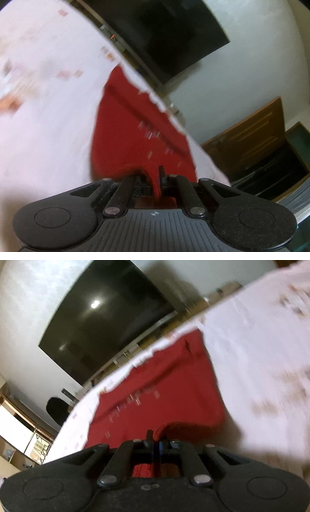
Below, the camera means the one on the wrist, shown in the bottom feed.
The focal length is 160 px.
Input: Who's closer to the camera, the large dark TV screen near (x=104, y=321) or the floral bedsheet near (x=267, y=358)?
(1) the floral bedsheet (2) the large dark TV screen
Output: 1
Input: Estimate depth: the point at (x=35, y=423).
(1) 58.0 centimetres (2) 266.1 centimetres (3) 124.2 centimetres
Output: 2
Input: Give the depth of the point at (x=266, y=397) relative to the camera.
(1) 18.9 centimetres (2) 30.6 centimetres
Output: 1
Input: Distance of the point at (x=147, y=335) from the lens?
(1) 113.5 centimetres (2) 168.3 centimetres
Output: 1
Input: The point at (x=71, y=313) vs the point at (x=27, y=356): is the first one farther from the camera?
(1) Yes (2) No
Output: 2
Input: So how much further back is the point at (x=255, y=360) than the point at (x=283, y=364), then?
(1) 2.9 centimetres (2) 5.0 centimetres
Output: 2
